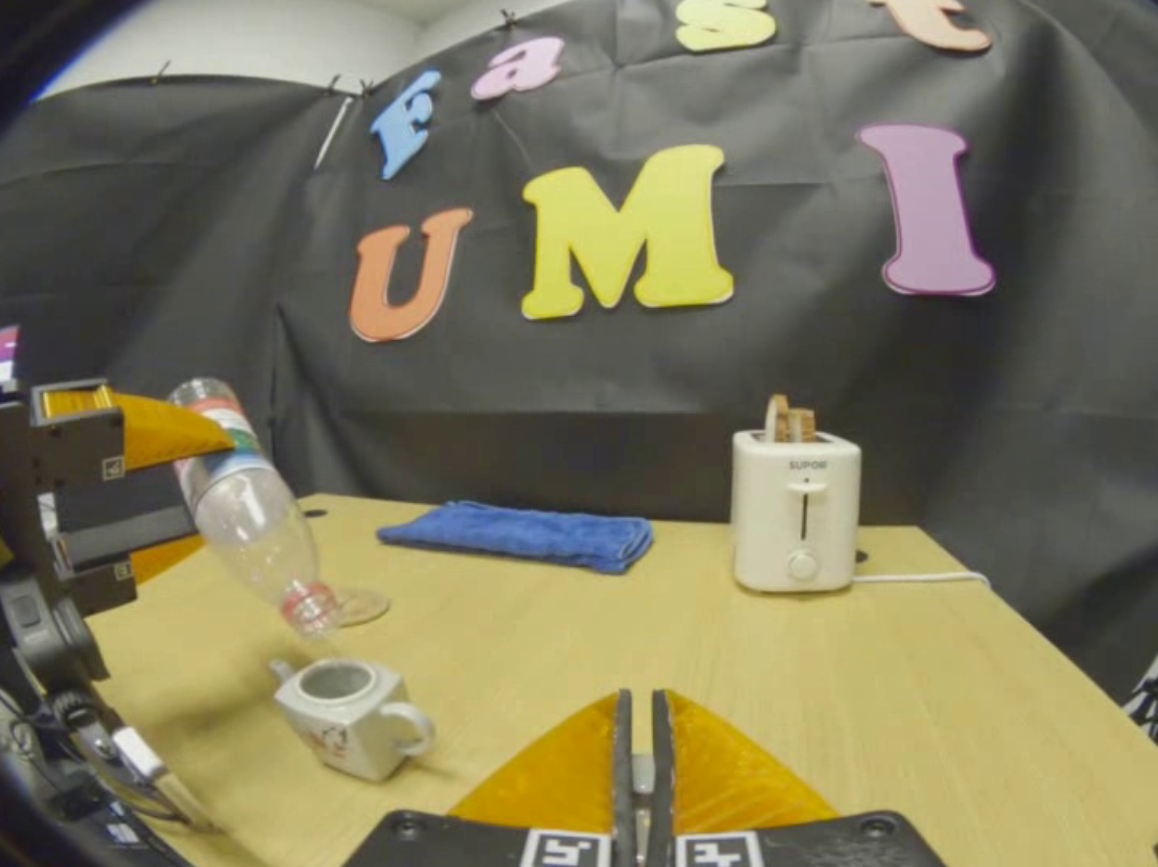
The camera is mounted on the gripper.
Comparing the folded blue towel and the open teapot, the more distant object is the folded blue towel.
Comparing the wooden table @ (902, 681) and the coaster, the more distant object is the coaster.
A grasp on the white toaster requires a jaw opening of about 12cm.
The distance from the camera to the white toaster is 45cm.
